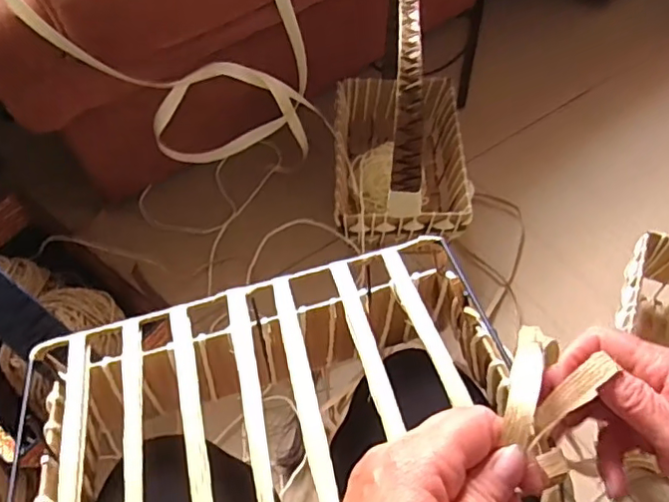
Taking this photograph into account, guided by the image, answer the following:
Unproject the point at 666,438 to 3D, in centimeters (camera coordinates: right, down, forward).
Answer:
(16.3, 9.2, 27.8)

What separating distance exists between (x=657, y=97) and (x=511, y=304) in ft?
2.468

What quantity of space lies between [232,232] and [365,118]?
0.371 m

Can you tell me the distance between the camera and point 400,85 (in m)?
0.772

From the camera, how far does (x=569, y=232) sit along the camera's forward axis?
3.681 ft

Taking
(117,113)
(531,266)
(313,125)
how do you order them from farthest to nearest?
(313,125) → (531,266) → (117,113)

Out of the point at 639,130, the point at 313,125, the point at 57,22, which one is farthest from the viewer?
the point at 639,130

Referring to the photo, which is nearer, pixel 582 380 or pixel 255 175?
pixel 582 380

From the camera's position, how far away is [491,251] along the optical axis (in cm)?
108.6

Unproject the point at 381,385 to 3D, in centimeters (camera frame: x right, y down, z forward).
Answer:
(2.8, 8.1, 34.4)

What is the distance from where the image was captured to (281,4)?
84.0 centimetres

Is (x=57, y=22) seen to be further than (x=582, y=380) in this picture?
Yes

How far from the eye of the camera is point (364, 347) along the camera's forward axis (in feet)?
1.187

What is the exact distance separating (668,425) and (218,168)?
3.439 ft

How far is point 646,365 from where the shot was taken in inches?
11.96

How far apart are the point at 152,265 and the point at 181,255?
2.23 inches

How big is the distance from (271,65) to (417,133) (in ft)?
1.209

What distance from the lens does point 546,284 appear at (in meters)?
1.052

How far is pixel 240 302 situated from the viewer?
0.393 metres

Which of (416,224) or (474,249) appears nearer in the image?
(416,224)

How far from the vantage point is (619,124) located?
1.305m

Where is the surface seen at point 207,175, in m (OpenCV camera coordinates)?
(-0.265, -0.159, 1.207)

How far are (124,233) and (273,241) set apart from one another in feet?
1.068
